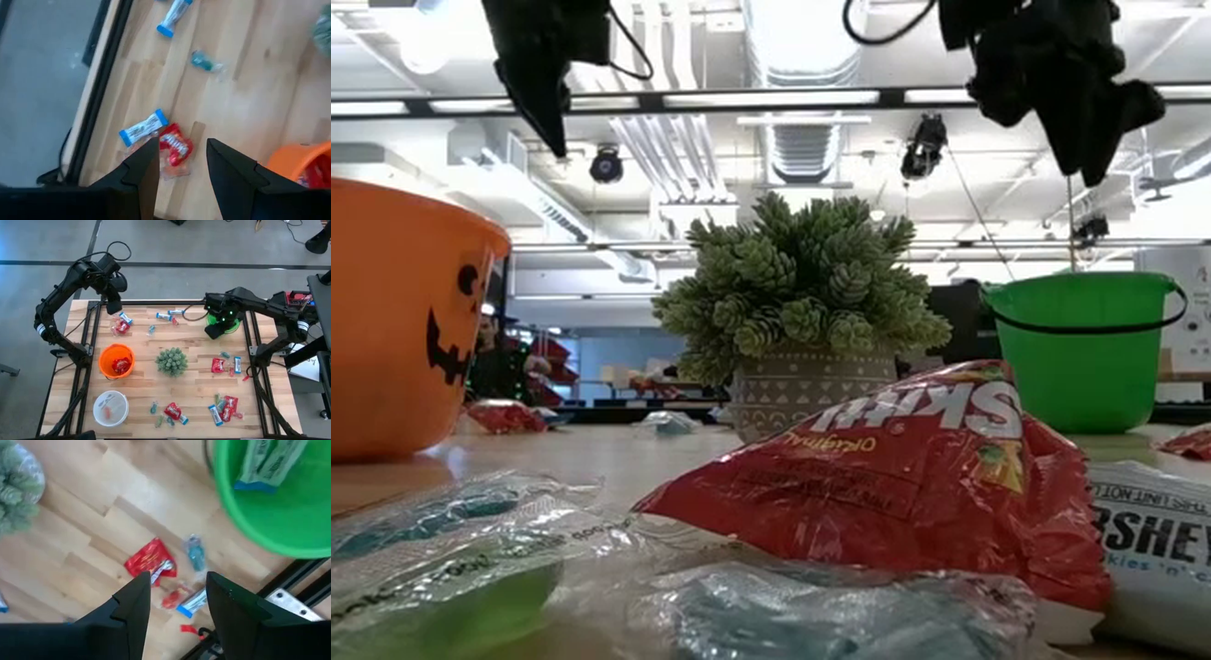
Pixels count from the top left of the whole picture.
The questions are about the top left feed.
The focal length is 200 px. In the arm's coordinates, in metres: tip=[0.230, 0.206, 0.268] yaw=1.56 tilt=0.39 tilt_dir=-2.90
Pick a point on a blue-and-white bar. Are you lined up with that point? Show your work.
Blue-and-white bar: pixel (143, 127)
Spot straight below the gripper: (186, 126)
Offset right in the picture ≈ -0.082 m
Offset up in the picture ≈ -0.003 m
Picture right, in the arm's axes = (cos(yaw), sin(yaw)) = (cos(1.56), sin(1.56)) = (0.011, 1.000)
Picture up, in the arm's axes = (-sin(yaw), cos(yaw)) = (-1.000, 0.011)
Move = offset right * picture right + offset up * picture up = -0.082 * (0.011, 1.000) + (-0.003) * (-1.000, 0.011) = (0.002, -0.082) m
Target = tip + move = (0.230, 0.206) + (0.002, -0.082) = (0.232, 0.124) m
Distance to move = sqrt(0.002^2 + (-0.082)^2) = 0.082 m
Lined up (within 0.02 m)? 0.082 >= 0.02, so no
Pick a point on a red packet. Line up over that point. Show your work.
Red packet: pixel (175, 149)
Spot straight below the gripper: (186, 126)
Offset right in the picture ≈ -0.021 m
Offset up in the picture ≈ -0.039 m
Picture right, in the arm's axes = (cos(yaw), sin(yaw)) = (cos(1.56), sin(1.56)) = (0.011, 1.000)
Picture up, in the arm's axes = (-sin(yaw), cos(yaw)) = (-1.000, 0.011)
Move = offset right * picture right + offset up * picture up = -0.021 * (0.011, 1.000) + (-0.039) * (-1.000, 0.011) = (0.039, -0.021) m
Target = tip + move = (0.230, 0.206) + (0.039, -0.021) = (0.269, 0.185) m
Distance to move = sqrt(0.039^2 + (-0.021)^2) = 0.044 m
Lined up to begin with (within 0.02 m)? 0.044 >= 0.02, so no
